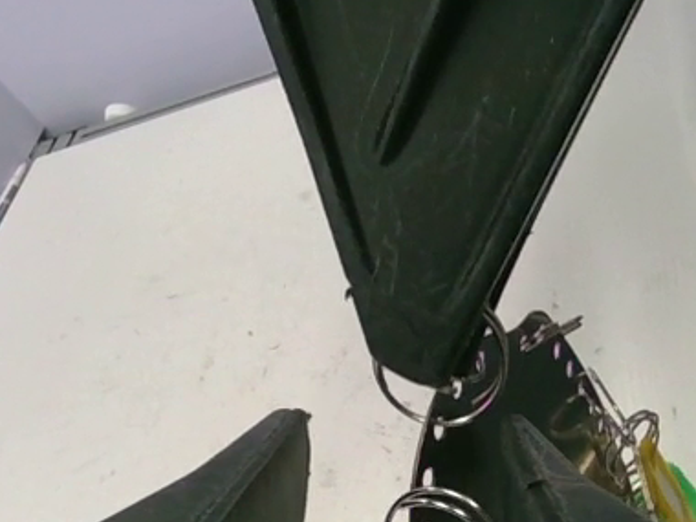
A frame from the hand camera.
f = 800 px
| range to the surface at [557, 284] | 0.467 meters |
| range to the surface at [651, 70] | 0.555 meters |
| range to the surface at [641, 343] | 0.414 meters |
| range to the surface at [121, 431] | 0.566 meters |
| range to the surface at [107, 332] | 0.651 meters |
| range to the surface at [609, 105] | 0.551 meters |
